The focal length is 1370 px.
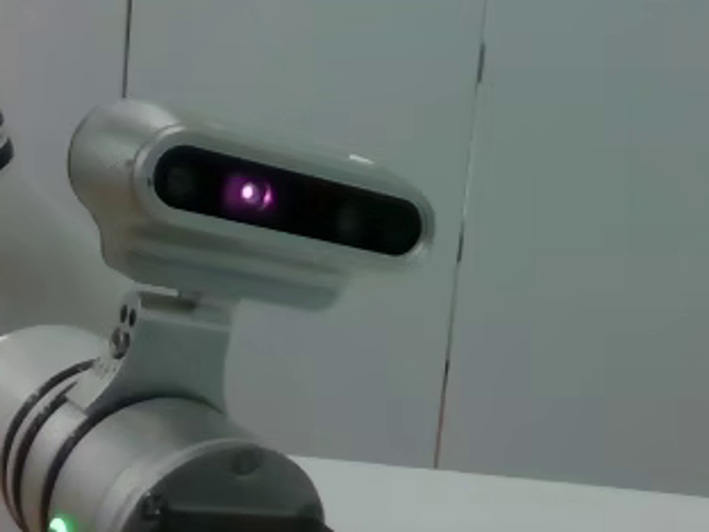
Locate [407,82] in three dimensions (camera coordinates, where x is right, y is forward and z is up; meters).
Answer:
(0.051, 1.311, 0.175)

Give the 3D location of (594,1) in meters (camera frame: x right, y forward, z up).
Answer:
(0.225, 1.272, 0.249)

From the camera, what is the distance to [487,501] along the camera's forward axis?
743 mm

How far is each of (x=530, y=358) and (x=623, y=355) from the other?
9.2 cm

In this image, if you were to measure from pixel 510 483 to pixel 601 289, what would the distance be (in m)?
0.582

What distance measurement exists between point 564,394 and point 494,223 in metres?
0.188

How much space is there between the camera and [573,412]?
136.9 cm

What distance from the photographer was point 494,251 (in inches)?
52.75

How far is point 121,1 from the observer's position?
1325mm

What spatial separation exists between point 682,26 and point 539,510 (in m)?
0.672

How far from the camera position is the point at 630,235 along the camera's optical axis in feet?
4.318

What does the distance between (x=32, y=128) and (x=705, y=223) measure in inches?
26.31

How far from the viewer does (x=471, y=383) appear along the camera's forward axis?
1.378 m

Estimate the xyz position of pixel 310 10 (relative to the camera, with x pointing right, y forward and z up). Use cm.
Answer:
(-4.2, 130.6, 24.3)

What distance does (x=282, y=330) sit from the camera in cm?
139.8

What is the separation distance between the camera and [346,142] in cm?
133.3

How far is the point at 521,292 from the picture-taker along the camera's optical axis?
1.346 m
